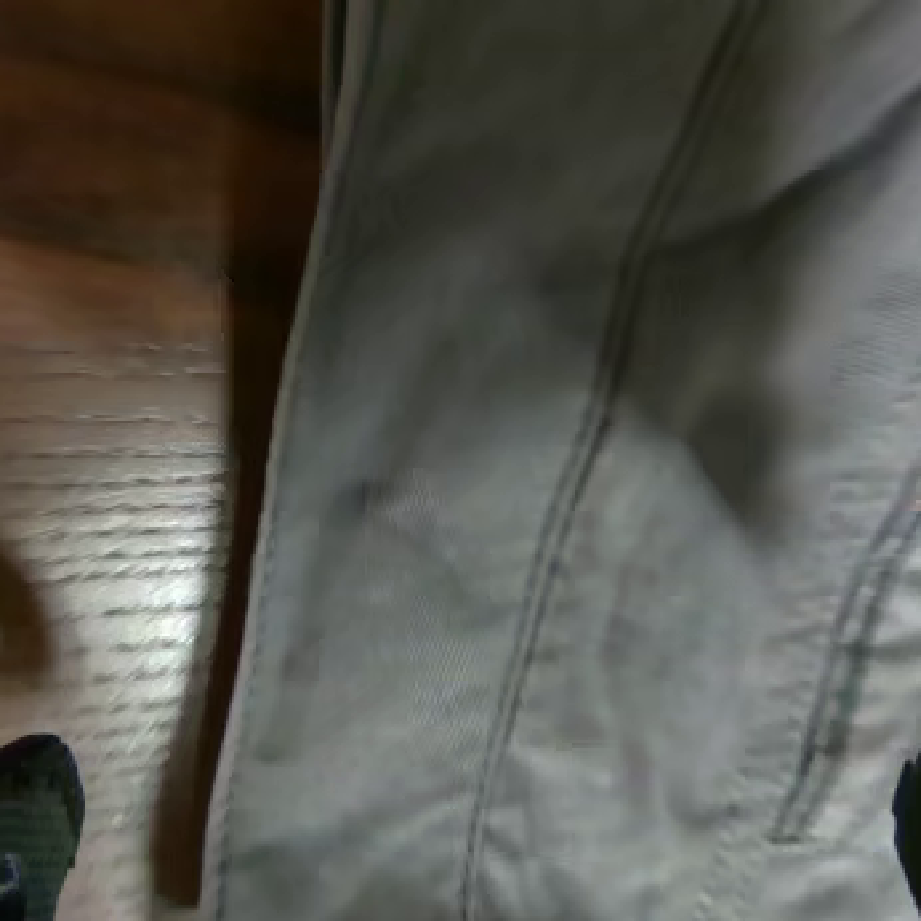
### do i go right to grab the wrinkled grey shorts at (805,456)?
Yes.

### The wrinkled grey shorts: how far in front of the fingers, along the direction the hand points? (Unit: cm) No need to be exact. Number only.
6

